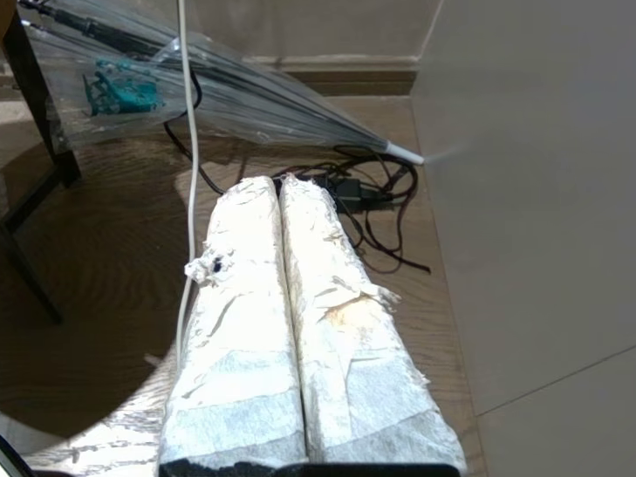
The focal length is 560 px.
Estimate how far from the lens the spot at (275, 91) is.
33.3 inches.
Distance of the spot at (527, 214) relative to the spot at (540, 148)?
2.7 inches.
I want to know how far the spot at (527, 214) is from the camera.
24.0 inches.
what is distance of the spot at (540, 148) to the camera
22.7 inches.
